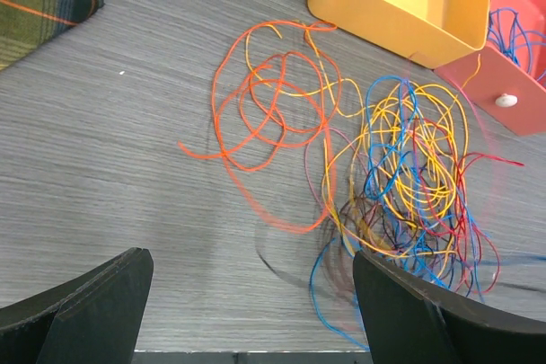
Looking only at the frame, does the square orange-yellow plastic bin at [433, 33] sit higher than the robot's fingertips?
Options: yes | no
yes

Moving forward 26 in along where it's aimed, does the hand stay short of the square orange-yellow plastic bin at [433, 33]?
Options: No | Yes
No

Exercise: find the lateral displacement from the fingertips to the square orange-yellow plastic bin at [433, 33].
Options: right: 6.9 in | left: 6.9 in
right: 6.9 in

